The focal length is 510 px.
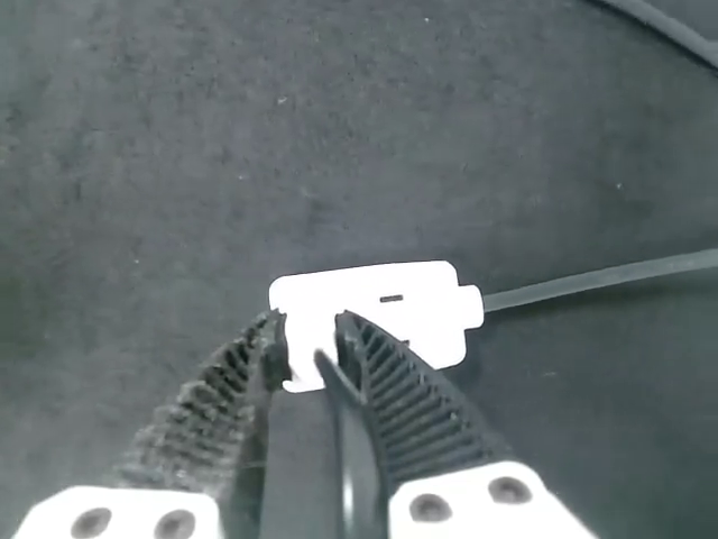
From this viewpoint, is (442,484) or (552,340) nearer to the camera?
(442,484)

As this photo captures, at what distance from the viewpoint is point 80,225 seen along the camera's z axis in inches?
5.46

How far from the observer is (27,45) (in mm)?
139

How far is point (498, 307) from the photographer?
0.140m

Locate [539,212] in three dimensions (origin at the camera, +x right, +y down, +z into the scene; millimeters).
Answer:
(51, -13, 141)

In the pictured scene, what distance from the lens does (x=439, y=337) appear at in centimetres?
13.2

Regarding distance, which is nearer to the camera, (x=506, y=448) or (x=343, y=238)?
(x=506, y=448)

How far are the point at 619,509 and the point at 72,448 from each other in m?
0.150

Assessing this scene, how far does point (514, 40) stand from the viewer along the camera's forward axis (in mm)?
141

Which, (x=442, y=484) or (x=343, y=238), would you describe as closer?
(x=442, y=484)

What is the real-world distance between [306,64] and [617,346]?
0.115 meters

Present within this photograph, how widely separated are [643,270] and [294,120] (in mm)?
104

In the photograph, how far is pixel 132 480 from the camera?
3.10 inches

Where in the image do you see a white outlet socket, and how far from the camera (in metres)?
(381,309), 0.134 metres

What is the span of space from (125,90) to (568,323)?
0.449 ft

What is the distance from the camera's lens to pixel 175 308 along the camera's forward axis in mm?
139

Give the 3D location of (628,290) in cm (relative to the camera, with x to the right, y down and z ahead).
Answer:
(7.6, 0.8, 14.1)

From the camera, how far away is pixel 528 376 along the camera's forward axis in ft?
0.460
